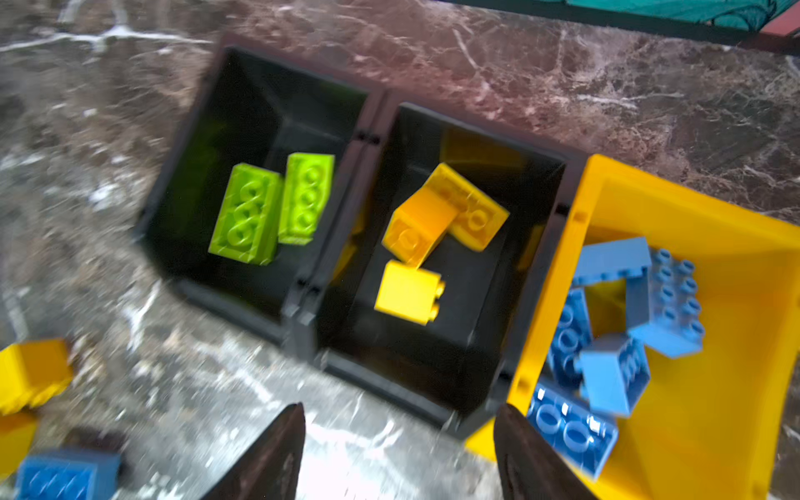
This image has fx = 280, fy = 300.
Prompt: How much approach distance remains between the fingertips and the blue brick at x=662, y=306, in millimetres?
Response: 80 millimetres

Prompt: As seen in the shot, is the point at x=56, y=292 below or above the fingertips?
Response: Above

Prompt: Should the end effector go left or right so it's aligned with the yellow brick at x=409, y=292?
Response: Right

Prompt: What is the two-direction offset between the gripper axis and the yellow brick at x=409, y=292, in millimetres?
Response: 11 millimetres right and 21 millimetres down

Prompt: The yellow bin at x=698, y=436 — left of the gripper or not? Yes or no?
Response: No

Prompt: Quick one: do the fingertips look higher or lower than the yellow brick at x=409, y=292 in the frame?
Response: Lower

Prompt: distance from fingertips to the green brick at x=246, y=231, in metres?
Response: 0.179 metres

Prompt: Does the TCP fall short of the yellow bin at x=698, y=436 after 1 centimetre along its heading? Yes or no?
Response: Yes

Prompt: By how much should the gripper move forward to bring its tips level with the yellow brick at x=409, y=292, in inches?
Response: 4.1 inches

